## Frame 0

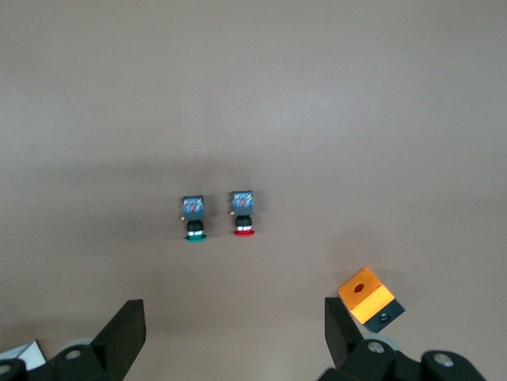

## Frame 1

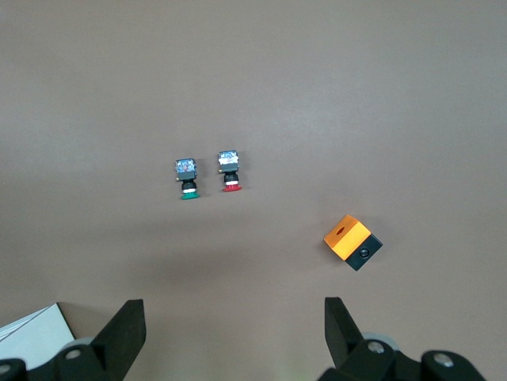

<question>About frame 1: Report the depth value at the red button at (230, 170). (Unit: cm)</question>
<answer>Approx. 60.0 cm</answer>
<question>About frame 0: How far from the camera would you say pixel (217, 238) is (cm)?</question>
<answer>Approx. 55.9 cm</answer>
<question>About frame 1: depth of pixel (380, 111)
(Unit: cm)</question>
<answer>Approx. 60.6 cm</answer>
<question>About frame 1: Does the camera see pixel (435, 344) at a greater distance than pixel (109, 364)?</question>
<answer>Yes</answer>
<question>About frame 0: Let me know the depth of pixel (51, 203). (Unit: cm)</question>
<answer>Approx. 54.0 cm</answer>
